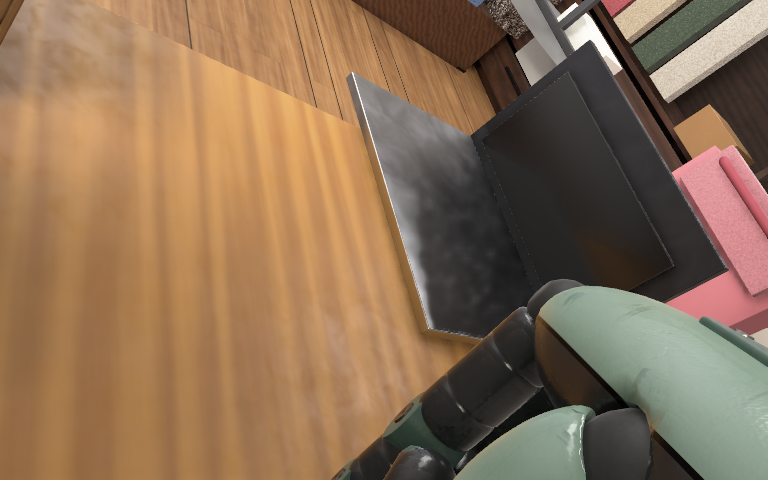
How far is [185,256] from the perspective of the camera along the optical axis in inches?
21.82

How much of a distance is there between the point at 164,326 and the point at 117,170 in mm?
148

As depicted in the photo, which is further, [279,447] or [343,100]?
[343,100]

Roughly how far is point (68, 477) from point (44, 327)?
10.2 centimetres

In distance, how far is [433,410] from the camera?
12.6 centimetres

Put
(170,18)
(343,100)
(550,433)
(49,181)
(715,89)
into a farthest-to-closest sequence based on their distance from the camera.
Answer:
1. (715,89)
2. (343,100)
3. (170,18)
4. (49,181)
5. (550,433)

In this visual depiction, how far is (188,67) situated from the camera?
699mm

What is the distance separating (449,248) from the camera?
860mm

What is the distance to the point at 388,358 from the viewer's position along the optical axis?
67.2 cm

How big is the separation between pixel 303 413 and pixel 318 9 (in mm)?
2623

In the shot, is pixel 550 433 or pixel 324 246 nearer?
pixel 550 433

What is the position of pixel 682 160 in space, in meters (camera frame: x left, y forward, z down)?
(-1.635, 3.527, -0.435)

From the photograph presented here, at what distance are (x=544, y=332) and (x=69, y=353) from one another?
415 mm

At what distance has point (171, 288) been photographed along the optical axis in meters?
0.526

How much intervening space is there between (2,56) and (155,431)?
33.5 cm

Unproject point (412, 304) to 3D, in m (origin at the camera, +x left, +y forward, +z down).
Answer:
(-0.033, 0.752, 0.075)

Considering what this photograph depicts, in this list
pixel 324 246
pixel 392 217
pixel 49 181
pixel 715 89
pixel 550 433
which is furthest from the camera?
pixel 715 89

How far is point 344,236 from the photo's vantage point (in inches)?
28.88

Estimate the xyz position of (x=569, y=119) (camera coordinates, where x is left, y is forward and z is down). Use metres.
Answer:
(-0.283, 0.983, -0.184)

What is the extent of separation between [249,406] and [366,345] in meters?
0.169

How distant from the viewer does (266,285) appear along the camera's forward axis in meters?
0.604

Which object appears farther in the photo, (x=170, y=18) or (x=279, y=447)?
(x=170, y=18)

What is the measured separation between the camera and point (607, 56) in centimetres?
142.0
